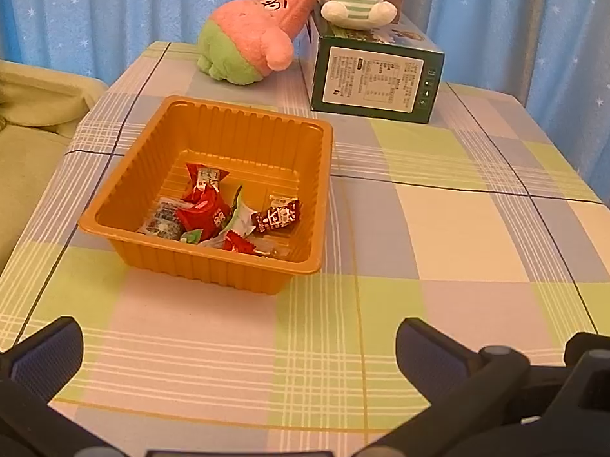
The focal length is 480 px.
Across, is the orange plastic tray bigger than 270 millimetres? Yes or no?
Answer:
No.
Give me the direct distance from the green box seen at x=383, y=71 to the orange plastic tray seen at x=269, y=153.
Answer:
256 millimetres or so.
Distance from camera: which is greater, the green box or the orange plastic tray?
Answer:
The green box, it's more distant.
